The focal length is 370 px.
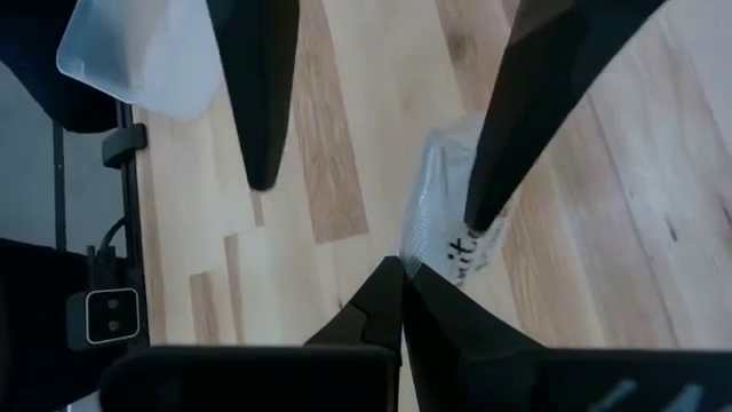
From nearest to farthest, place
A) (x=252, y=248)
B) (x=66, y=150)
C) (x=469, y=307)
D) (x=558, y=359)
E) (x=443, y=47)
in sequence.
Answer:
(x=558, y=359) < (x=469, y=307) < (x=443, y=47) < (x=252, y=248) < (x=66, y=150)

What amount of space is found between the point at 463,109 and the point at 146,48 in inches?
11.75

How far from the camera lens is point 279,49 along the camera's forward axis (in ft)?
0.279

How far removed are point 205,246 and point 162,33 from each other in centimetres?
20.1

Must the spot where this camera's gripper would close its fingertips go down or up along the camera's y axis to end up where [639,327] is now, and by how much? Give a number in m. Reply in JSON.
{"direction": "down", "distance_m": 0.050}

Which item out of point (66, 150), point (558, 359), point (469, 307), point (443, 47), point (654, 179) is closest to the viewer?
point (558, 359)

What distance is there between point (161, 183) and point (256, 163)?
0.321m

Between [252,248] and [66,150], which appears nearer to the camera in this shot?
[252,248]

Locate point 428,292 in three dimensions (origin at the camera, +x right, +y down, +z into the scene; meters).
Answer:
(0.013, 0.018, 0.080)

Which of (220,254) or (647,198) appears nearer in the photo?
(647,198)

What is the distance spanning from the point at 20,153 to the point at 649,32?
251.4cm

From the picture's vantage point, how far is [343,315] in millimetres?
69

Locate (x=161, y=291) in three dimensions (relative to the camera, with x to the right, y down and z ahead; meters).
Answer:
(-0.188, 0.077, 0.341)

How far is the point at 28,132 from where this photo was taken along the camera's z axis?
185.0 centimetres

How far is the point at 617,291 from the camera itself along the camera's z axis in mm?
216

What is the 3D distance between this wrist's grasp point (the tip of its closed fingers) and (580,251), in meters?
0.168

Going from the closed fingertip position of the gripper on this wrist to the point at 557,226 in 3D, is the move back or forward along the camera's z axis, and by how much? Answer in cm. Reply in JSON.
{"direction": "forward", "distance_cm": 12.3}

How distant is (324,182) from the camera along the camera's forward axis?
295 millimetres

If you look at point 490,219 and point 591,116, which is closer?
point 490,219

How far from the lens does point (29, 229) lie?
1.744m

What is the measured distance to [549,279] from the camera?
230mm

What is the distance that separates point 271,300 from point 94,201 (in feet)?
5.627

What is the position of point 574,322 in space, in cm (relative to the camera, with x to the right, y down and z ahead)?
(12.6, 6.9, 22.2)

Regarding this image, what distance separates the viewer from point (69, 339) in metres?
0.300

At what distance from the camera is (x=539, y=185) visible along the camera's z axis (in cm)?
23.9

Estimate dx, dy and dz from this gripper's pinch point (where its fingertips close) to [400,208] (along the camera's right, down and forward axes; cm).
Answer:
(1.5, -1.8, 16.0)

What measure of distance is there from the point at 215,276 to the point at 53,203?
191.7 cm
